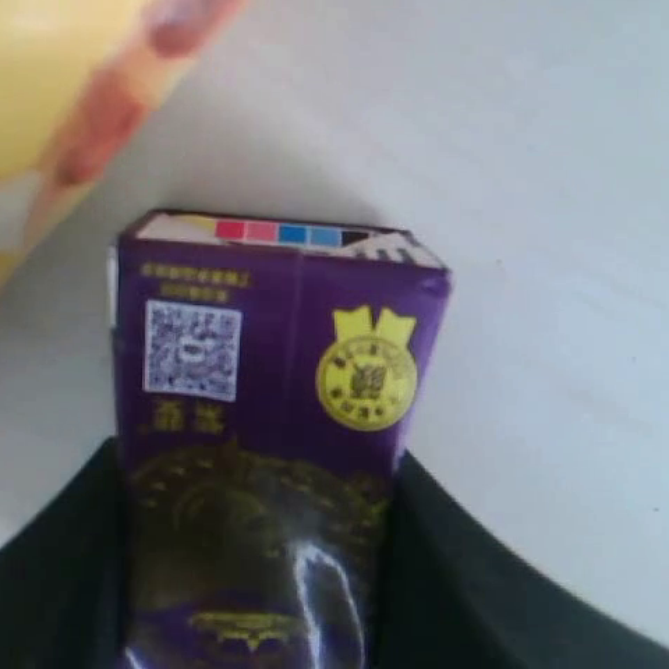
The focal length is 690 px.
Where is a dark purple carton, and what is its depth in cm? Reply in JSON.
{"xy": [275, 404], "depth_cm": 8.7}
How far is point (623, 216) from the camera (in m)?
0.123
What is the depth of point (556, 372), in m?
0.132
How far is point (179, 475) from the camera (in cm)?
9.1
